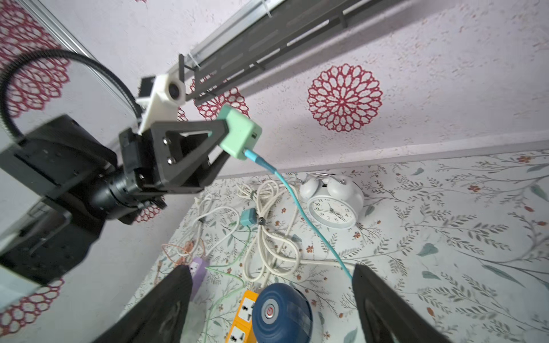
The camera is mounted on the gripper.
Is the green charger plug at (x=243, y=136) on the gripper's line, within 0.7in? No.
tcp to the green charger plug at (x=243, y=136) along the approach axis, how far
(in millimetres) Around 124mm.
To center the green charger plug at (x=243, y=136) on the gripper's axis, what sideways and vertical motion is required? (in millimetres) Left: 31mm and up: 28mm.
